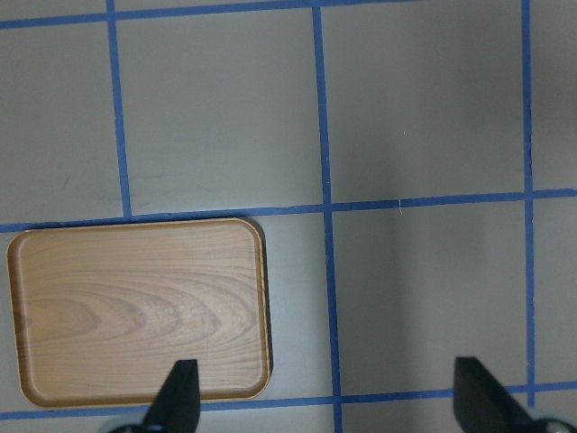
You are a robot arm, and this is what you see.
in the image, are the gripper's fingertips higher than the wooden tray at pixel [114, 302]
No.
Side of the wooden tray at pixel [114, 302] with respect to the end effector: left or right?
Left, as far as I can tell.
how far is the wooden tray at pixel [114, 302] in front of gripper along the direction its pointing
That'd be 0.347 m.
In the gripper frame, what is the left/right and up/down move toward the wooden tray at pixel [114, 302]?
Move 0.229 m left and 0.084 m down.
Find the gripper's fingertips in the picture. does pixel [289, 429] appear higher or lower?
Pixel [289, 429] is lower in the picture.
